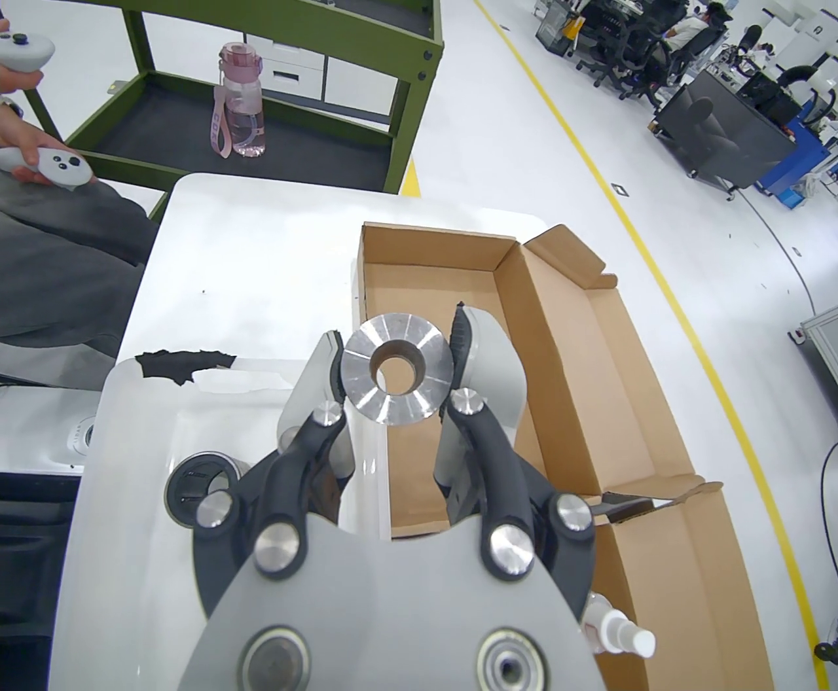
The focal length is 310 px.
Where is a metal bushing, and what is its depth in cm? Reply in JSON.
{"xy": [408, 337], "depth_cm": 11.6}
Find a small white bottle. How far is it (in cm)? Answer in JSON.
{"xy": [609, 632], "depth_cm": 18.7}
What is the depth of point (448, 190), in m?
1.517
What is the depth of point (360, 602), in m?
0.050
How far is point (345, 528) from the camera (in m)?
0.285
